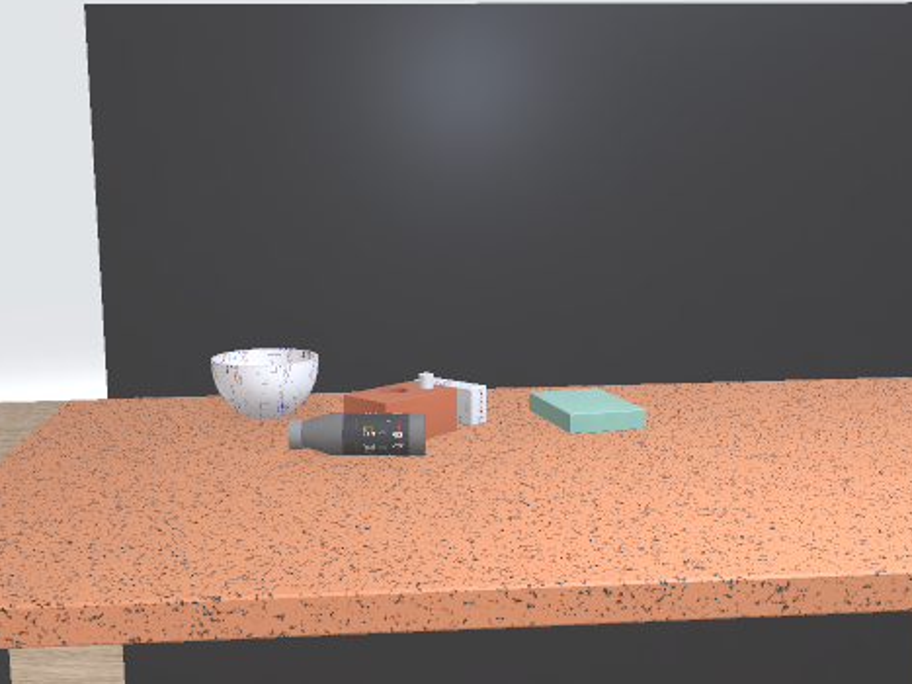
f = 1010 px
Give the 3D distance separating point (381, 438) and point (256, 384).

Around 21cm

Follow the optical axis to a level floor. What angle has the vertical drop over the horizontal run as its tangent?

Around 9°

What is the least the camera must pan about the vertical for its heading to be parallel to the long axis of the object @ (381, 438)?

Around 90°

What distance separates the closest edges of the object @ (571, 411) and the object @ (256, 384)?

Around 25cm

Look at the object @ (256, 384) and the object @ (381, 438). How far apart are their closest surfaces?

Around 12cm

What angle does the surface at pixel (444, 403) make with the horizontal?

Around 89°

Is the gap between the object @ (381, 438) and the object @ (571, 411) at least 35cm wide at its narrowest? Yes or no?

No

